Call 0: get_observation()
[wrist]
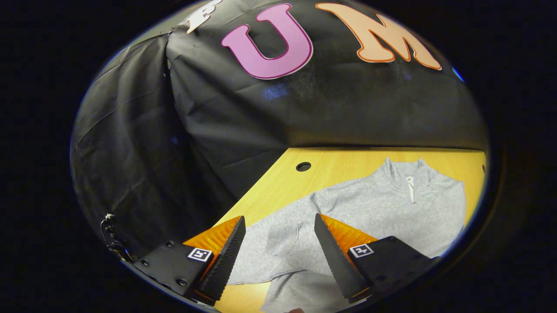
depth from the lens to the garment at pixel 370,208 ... 24 cm.
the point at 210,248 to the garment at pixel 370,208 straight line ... 30 cm.
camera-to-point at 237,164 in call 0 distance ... 65 cm.
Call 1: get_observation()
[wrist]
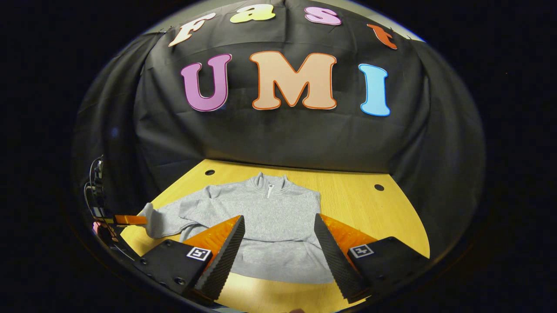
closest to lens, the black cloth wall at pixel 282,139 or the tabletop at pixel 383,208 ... The tabletop.
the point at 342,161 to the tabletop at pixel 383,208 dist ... 33 cm.
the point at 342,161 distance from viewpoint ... 64 cm.
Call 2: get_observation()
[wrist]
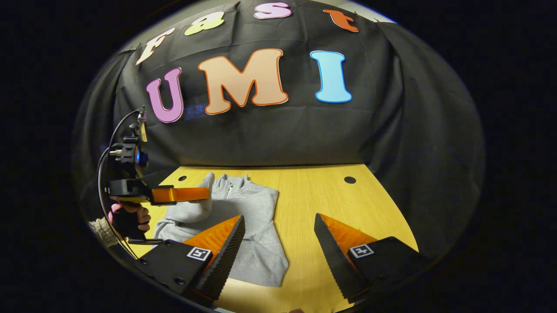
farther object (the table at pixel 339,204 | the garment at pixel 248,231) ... The table.
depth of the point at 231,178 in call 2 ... 62 cm.
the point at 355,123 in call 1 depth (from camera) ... 55 cm.
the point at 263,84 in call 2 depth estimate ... 49 cm.
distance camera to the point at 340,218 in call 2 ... 37 cm.
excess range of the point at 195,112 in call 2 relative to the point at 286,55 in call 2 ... 11 cm.
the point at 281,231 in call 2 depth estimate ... 35 cm.
